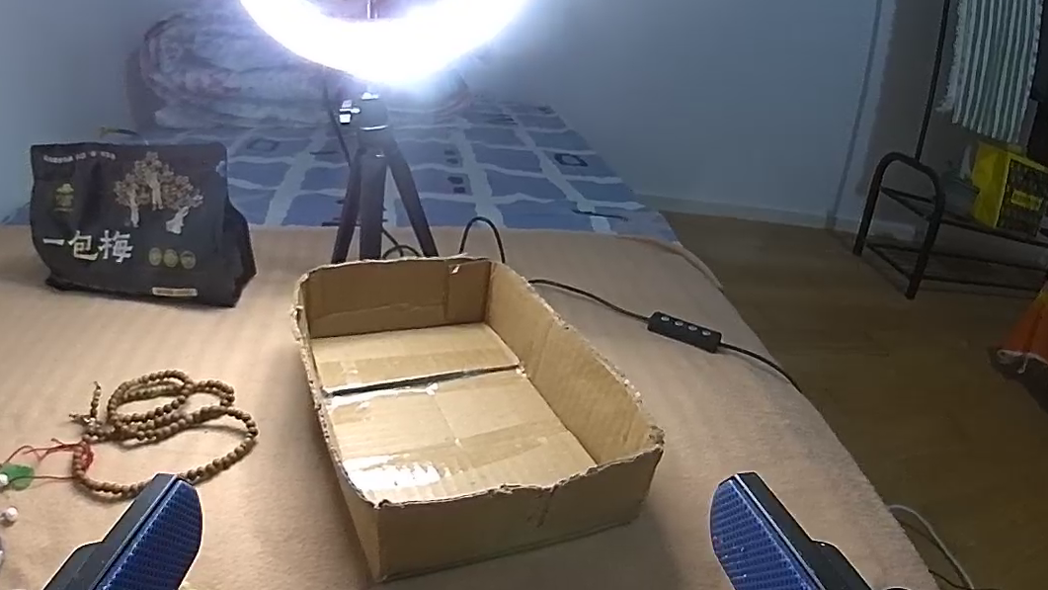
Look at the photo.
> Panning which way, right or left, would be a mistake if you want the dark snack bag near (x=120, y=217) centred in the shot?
right
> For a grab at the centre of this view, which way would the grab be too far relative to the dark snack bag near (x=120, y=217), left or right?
right
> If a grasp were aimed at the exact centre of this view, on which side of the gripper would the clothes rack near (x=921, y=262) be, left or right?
right
